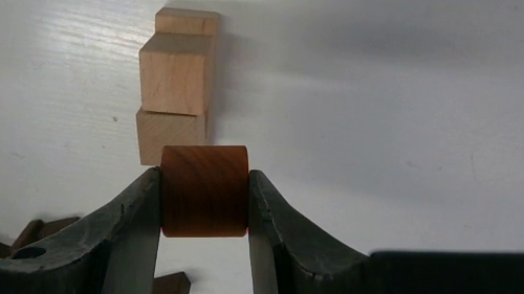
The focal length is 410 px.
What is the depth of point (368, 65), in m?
0.219
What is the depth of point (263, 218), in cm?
9.9
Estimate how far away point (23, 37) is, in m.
0.230
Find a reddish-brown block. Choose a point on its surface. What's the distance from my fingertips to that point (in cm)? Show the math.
Where the fingertips would meet: pixel (205, 179), depth ≈ 14.9 cm
Reddish-brown block: pixel (204, 190), depth ≈ 13.7 cm
Forward = object depth − fingertip depth = 13.7 − 14.9 = -1.2 cm
Right of the fingertips ≈ 0.0 cm
Down from the fingertips ≈ 0.2 cm
Straight-line distance = √(forward² + right² + down²) = √((-1.2)² + 0.0² + 0.2²) = 1.2 cm
